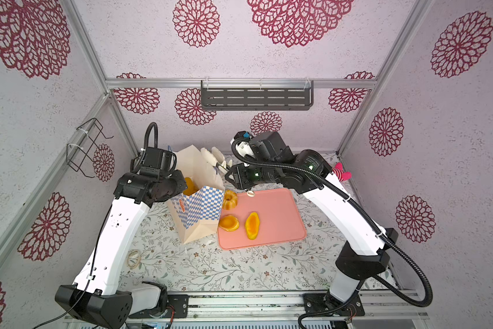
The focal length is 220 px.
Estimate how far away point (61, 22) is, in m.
0.73
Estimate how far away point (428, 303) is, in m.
0.38
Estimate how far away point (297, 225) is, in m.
0.95
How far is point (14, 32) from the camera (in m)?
0.56
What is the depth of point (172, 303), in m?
0.76
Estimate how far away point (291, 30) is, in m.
0.81
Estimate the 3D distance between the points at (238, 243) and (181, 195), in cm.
35.1
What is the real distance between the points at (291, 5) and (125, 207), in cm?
83.8
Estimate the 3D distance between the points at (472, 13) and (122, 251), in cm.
108.7
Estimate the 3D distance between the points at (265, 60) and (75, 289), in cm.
93.9
